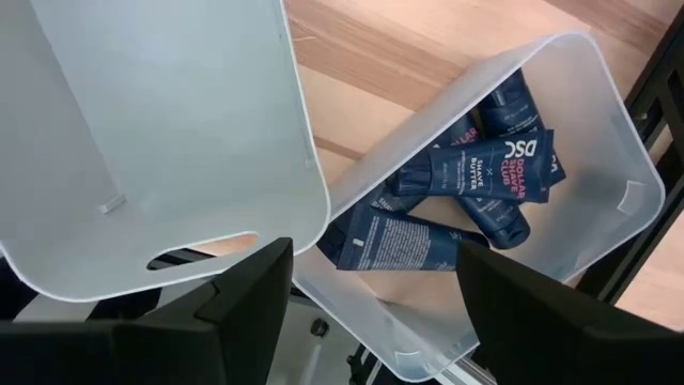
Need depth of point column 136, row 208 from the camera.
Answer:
~22.3 centimeters
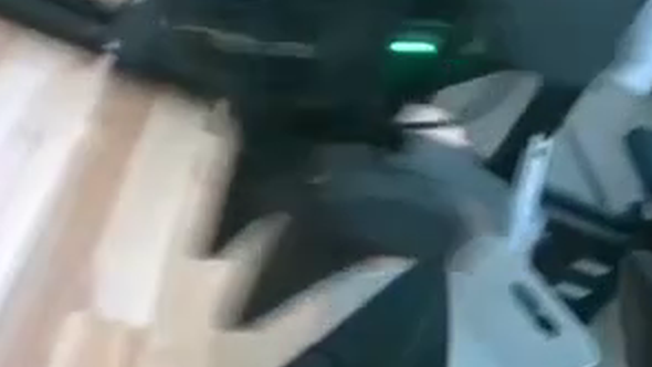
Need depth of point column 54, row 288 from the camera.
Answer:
~48.8 centimeters
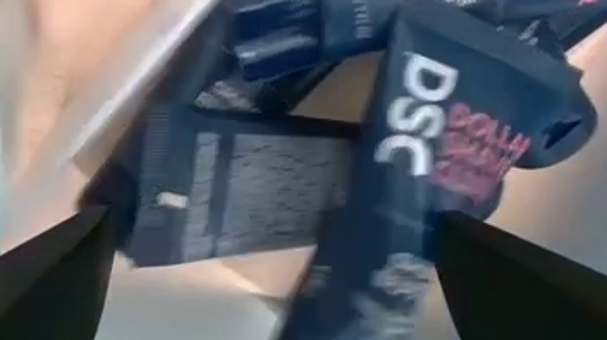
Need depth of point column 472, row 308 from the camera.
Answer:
~9.9 centimeters
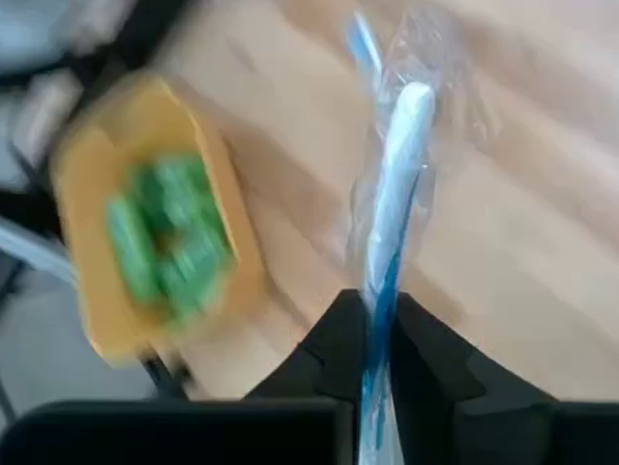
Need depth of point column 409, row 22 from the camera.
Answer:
~34.4 centimeters
